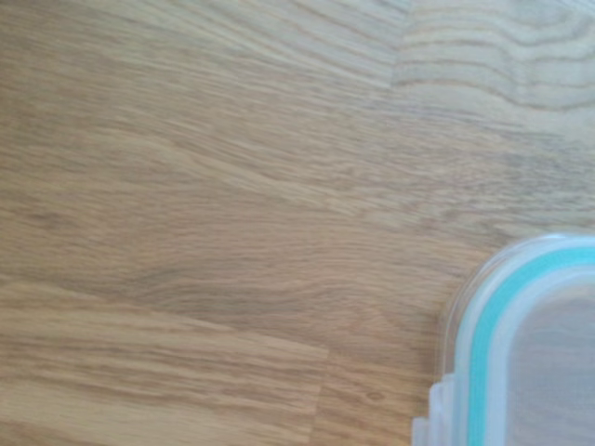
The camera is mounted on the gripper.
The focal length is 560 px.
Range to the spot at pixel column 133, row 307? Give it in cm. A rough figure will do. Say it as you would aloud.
Twenty centimetres

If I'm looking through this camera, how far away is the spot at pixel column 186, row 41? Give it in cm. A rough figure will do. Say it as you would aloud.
Twenty-one centimetres

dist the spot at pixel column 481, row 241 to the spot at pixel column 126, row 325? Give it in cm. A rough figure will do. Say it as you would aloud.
Thirteen centimetres

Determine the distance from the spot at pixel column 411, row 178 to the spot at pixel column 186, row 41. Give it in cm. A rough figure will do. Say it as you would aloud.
Ten centimetres

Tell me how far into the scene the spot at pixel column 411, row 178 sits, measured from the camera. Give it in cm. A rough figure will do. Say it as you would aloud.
Twenty-one centimetres

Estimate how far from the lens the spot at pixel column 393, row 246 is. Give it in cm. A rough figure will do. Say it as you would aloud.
Twenty-one centimetres

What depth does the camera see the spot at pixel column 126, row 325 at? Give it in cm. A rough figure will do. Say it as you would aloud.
Twenty centimetres

